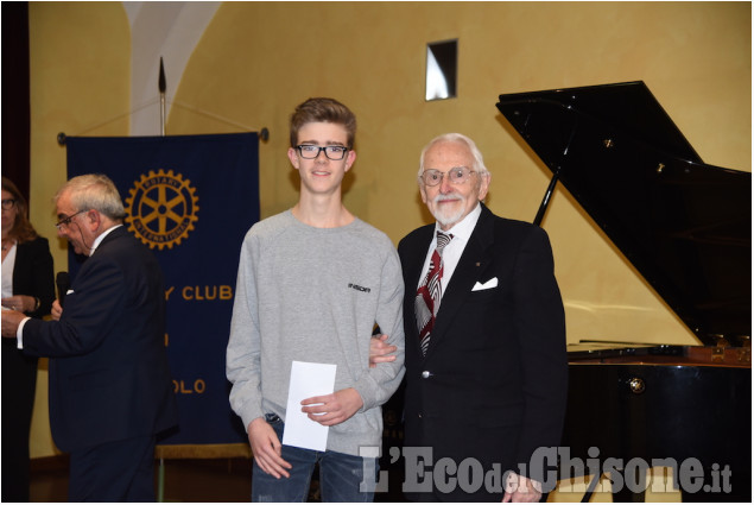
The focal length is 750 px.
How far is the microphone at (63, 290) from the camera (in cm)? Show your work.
Opposite edges: (59, 271), (63, 305)
Physical size parallel to the image plane ~ 14.4 cm
Size in pixels = sqrt((63 - 59)**2 + (305 - 271)**2) = 34 px
Distance = focal length * physical size / size in pixels = 750 * 14.4 / 34 = 317.6 cm
